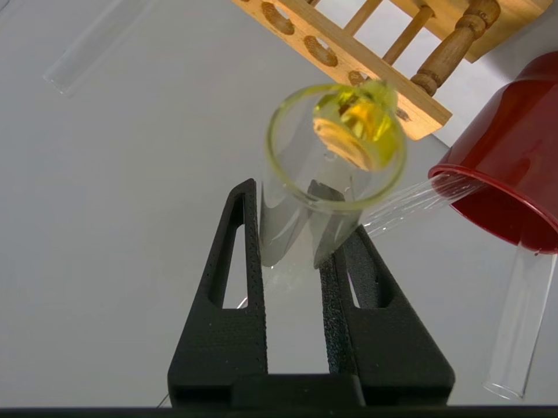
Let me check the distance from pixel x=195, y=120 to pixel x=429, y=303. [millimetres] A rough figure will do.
321mm
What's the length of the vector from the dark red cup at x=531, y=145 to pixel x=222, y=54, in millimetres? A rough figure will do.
309mm
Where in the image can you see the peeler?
not visible
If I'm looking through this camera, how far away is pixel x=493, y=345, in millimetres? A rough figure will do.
419mm
